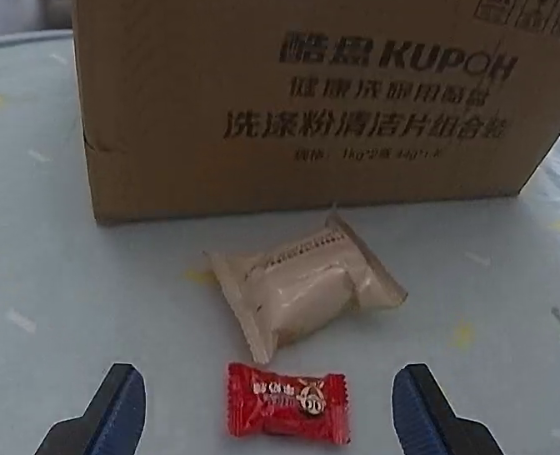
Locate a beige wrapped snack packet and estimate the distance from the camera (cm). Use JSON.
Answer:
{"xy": [305, 289], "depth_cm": 17.9}

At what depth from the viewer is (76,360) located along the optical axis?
170 millimetres

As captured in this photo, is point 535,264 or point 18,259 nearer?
point 18,259

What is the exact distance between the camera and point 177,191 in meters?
0.207

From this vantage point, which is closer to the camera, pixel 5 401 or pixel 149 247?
pixel 5 401

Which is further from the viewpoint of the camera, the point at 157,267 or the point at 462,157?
the point at 462,157

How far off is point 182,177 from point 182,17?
71 mm

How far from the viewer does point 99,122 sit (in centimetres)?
16.9

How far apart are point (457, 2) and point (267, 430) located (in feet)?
0.529

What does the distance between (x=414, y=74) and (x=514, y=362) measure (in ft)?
0.418

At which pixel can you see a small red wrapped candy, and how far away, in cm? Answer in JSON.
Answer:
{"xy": [288, 407], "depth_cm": 16.0}

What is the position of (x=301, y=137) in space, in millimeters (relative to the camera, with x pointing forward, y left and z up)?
(199, -8, 35)

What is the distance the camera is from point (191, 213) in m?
0.220

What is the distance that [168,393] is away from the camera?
0.169 m

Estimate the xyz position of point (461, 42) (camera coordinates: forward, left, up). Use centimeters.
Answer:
(17.7, -6.9, 7.0)

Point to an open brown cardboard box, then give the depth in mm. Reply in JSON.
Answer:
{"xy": [317, 27], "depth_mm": 160}

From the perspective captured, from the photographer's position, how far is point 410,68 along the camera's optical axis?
0.183 meters

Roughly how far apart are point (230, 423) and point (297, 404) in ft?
0.076

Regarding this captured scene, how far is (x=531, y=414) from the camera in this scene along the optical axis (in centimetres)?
18.4

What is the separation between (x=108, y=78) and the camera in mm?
156
